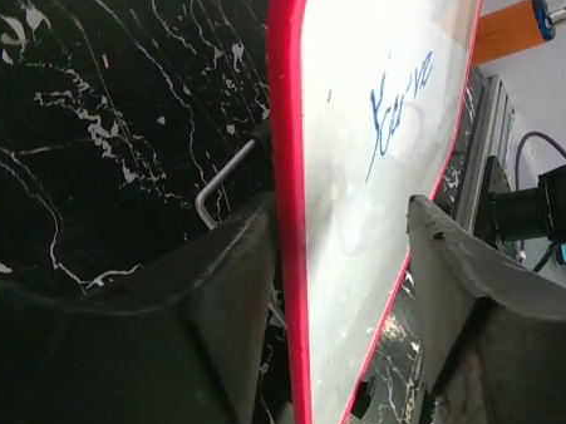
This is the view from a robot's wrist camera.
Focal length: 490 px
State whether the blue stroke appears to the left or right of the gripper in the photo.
Right

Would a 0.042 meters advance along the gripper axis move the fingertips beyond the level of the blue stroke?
No

